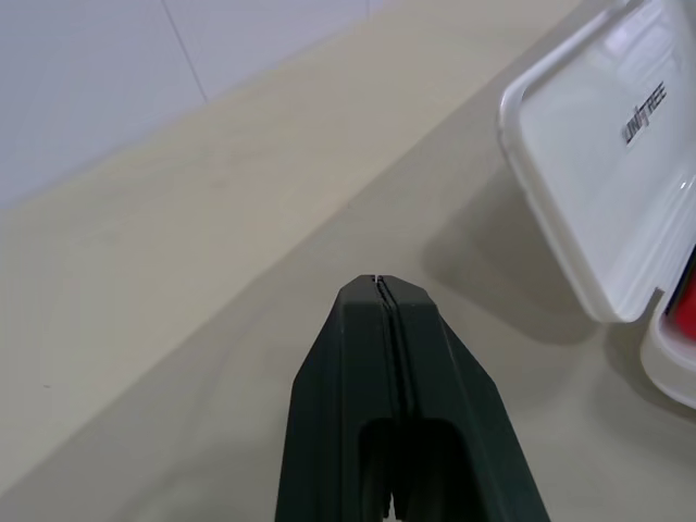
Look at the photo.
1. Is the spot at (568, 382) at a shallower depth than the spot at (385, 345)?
no
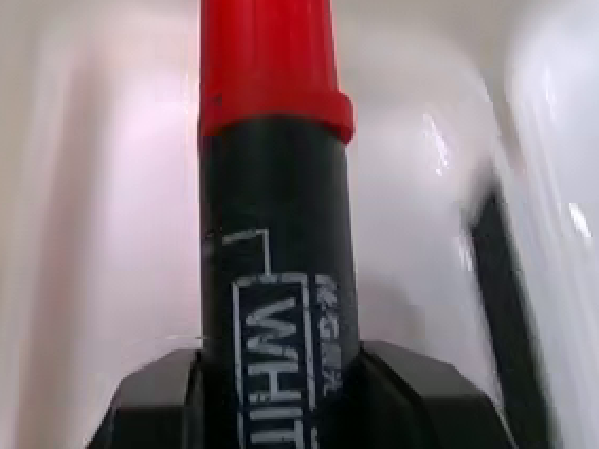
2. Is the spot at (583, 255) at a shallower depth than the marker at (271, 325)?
no
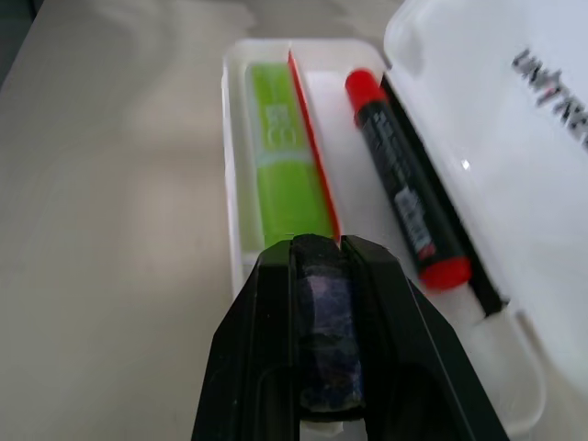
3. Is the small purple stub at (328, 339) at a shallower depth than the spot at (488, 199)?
yes
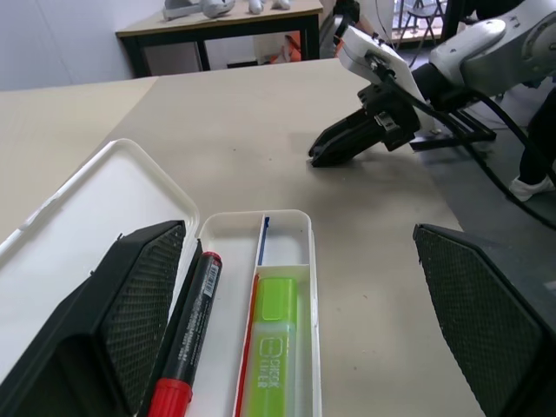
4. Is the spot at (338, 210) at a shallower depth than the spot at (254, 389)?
no
